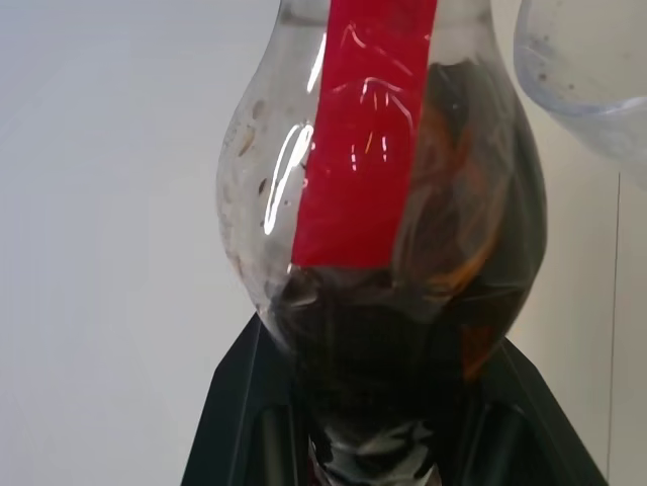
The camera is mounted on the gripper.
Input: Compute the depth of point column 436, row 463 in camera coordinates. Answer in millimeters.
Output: 70 millimeters
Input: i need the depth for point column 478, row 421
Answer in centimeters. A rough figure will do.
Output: 6 centimeters
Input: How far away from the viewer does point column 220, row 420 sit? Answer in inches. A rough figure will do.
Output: 2 inches
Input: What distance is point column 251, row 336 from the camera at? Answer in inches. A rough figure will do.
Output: 3 inches
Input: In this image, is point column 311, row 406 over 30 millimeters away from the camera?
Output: Yes
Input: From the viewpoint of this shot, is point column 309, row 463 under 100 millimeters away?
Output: Yes
